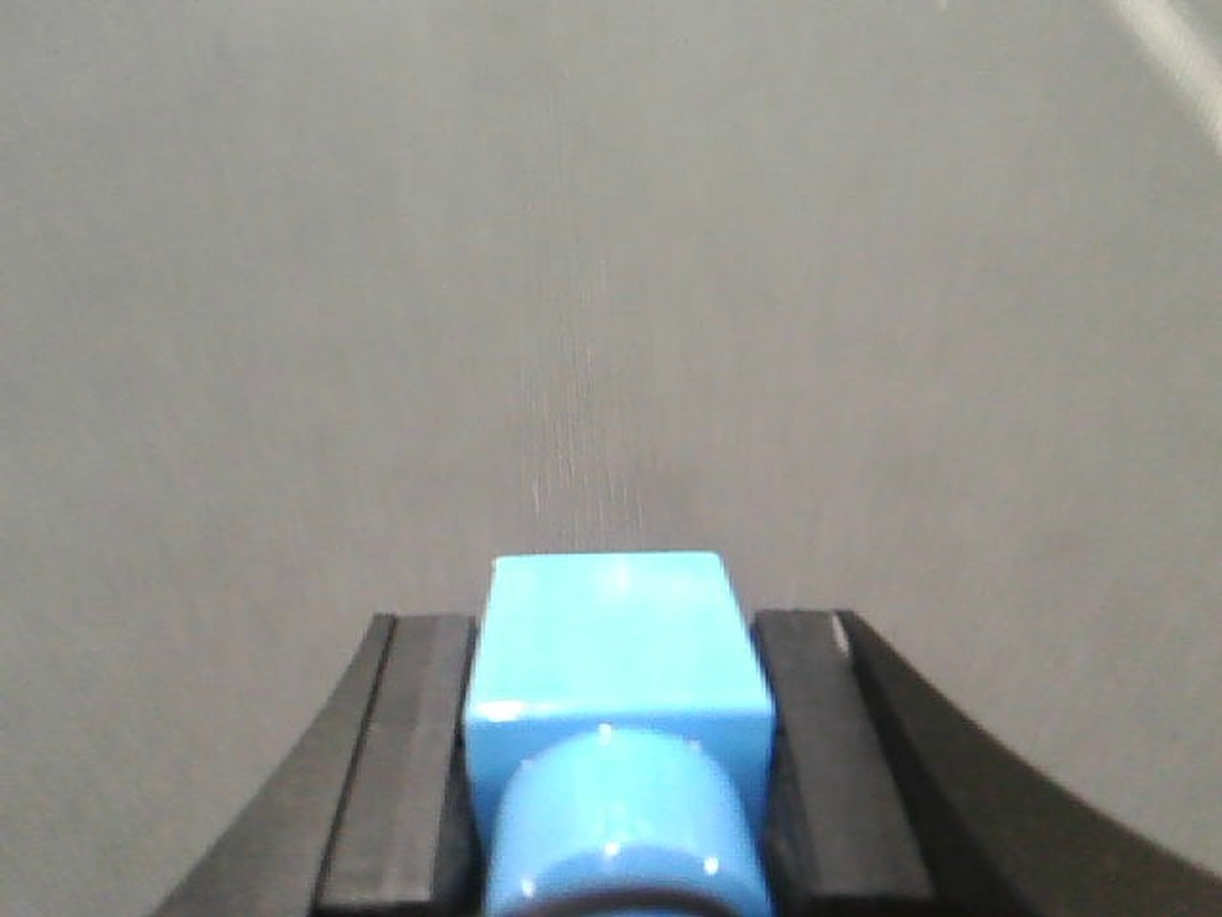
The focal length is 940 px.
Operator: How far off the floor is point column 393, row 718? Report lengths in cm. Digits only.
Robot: 18.8
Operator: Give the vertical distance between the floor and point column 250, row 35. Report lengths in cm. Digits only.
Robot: 0.0
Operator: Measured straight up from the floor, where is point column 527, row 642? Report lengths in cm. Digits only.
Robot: 18.7
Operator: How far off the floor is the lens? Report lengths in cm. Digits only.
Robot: 27.6
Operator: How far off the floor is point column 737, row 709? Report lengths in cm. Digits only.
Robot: 18.9
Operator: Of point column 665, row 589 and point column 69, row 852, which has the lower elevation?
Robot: point column 69, row 852
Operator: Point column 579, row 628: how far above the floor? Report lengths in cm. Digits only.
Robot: 18.6
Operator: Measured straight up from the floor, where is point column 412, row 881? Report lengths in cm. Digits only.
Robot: 19.7
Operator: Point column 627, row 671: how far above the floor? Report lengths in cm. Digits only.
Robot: 18.8
